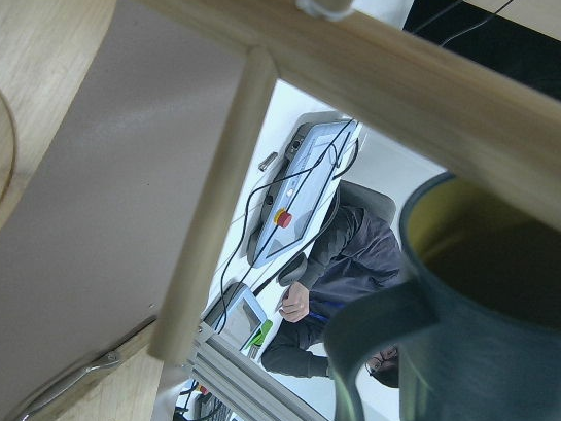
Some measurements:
**Question:** Which lies at a shorter distance from the camera: the spot at pixel <93, 145> or the spot at pixel <182, 349>?
1) the spot at pixel <182, 349>
2) the spot at pixel <93, 145>
**Answer:** 1

**Question:** Checking: how far is the spot at pixel <182, 349> from the spot at pixel <484, 6>?
1) 0.244m
2) 1.643m
3) 0.461m
4) 0.870m
**Answer:** 4

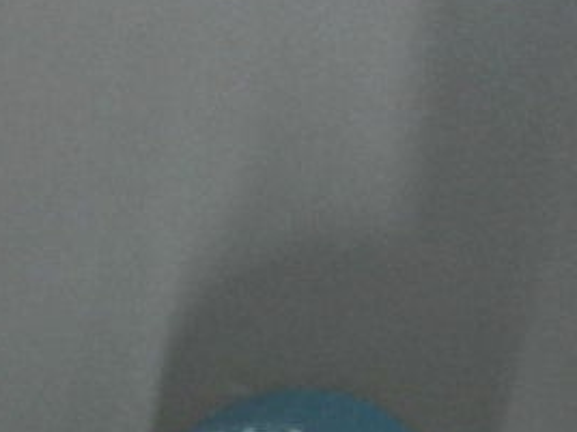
**Question:** Checking: how far is the spot at pixel <52, 325> from the spot at pixel <369, 351>?
1) 0.140m
2) 0.487m
3) 0.261m
4) 0.075m
**Answer:** 4

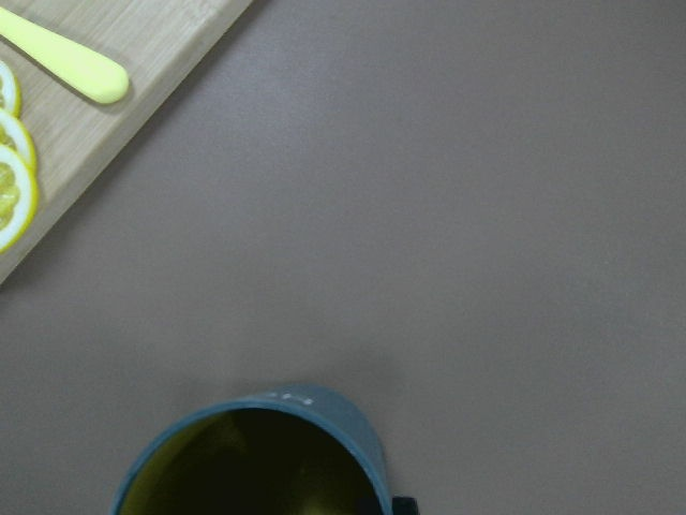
**Question:** Checking: how far is the spot at pixel <150, 127> from the spot at pixel <398, 322>?
1) 0.167m
2) 0.289m
**Answer:** 1

